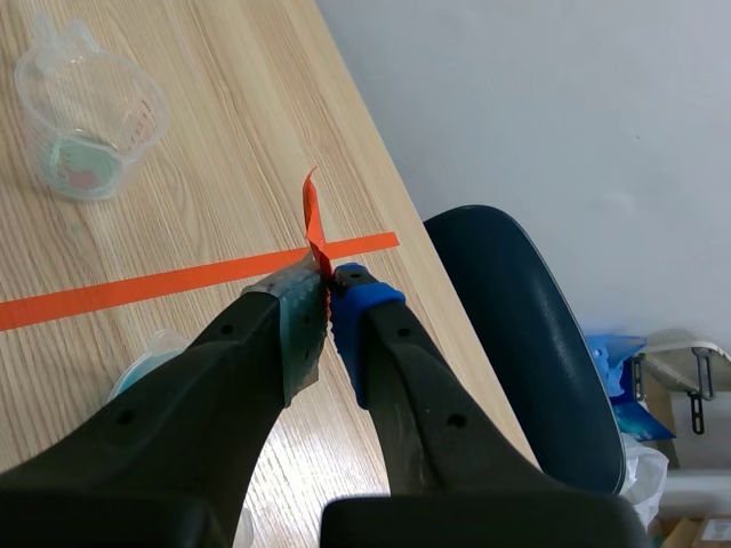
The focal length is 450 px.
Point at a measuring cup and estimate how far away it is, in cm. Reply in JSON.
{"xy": [95, 111], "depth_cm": 39.3}
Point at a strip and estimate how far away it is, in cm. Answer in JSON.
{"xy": [39, 308], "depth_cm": 31.1}
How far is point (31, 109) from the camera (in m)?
0.278
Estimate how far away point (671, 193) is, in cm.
114.0
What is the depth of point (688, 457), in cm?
182.3
